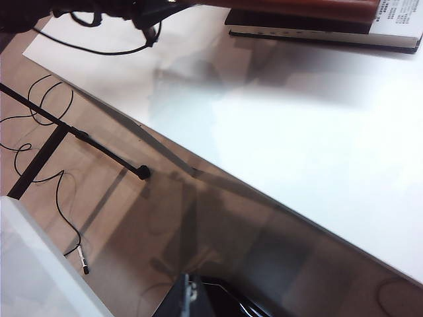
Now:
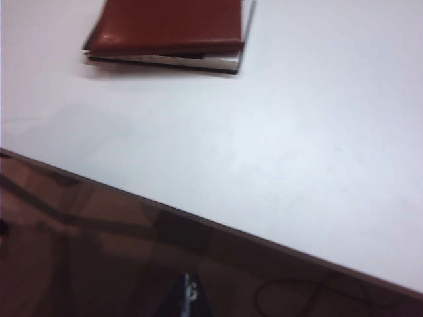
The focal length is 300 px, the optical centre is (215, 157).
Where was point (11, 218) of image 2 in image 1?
[152, 165]
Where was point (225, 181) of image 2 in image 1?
[381, 201]
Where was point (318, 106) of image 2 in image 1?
out of view
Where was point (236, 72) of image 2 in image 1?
[414, 50]
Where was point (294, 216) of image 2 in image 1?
out of view
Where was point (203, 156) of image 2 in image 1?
[354, 164]
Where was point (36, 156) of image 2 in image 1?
[177, 139]
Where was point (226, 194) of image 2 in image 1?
[381, 219]
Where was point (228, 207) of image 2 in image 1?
[382, 237]
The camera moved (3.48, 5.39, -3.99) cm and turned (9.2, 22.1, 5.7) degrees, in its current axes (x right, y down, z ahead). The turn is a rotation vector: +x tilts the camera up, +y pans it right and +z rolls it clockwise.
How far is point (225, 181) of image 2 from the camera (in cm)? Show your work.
Same point in image 1: (381, 201)
Lens distortion: small
Corrected for the turn = (381, 201) rotated by (-9.2, -22.1, -5.7) degrees = (259, 234)
Parallax in y = 234 - 181 = 53 px
Pixels from centre = 234 - 157 = 77 px
Depth = (focal length × move down - pixels from centre × move ahead) / parallax = (300 × 5.39 - 77 × (-3.99)) / 53 = (1617 - (-307.23)) / 53 = 1924.23 / 53 = 36.3 cm
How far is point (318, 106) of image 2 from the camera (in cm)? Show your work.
Same point in image 1: out of view, so can't triangulate
Depth ≈ 40.4 cm
